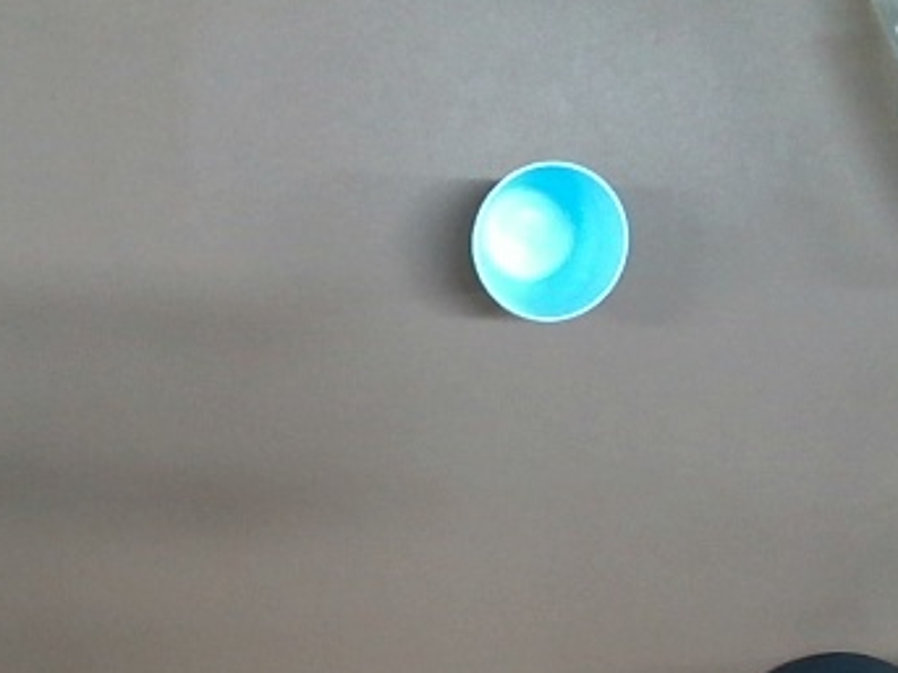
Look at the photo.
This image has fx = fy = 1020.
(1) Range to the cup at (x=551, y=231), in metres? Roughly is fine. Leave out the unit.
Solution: 0.56
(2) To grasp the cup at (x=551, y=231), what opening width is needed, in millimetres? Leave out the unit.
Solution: 85
